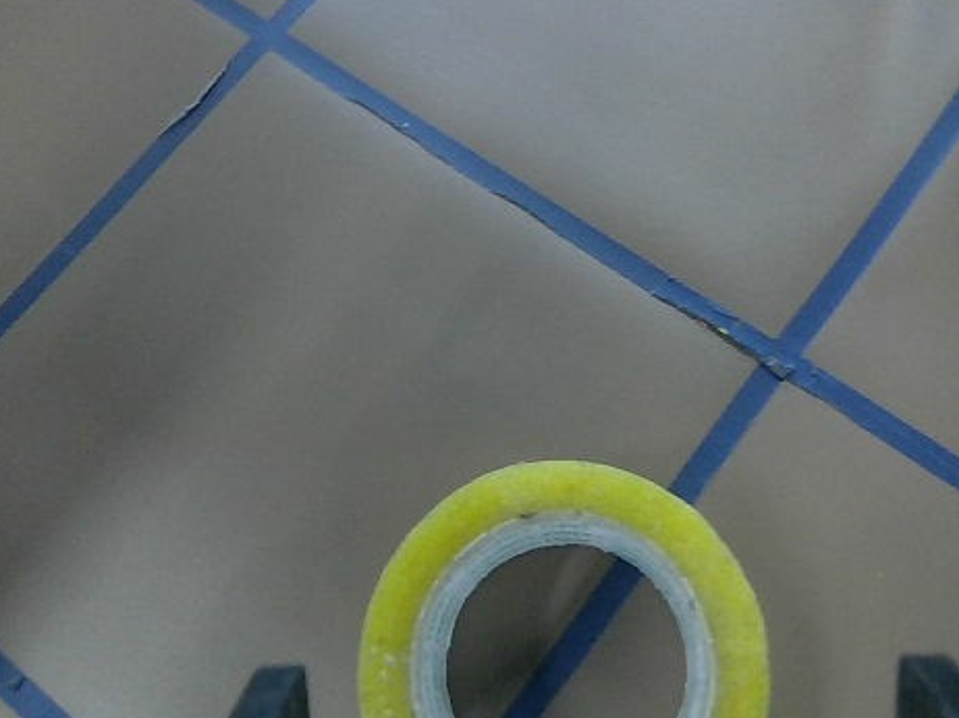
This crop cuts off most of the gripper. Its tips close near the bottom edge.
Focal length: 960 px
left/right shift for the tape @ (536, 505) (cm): 1.0 to the left
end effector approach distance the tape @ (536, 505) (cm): 11.6
